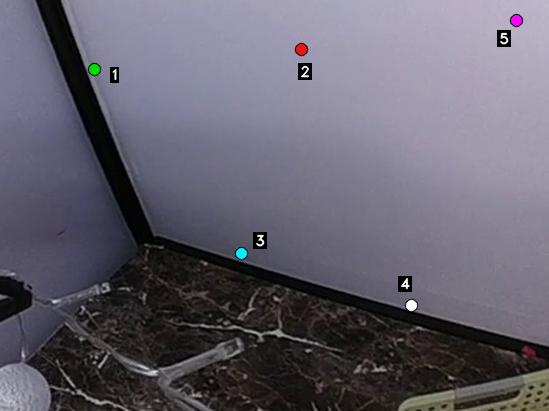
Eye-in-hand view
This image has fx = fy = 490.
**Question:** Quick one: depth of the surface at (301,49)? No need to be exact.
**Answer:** 542 millimetres

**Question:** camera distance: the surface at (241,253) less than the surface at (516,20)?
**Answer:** no

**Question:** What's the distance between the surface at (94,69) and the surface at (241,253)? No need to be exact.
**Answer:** 408 millimetres

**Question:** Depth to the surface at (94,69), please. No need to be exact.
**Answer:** 765 millimetres

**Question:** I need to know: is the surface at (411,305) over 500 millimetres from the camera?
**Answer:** yes

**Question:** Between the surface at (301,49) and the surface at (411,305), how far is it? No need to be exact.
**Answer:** 401 millimetres

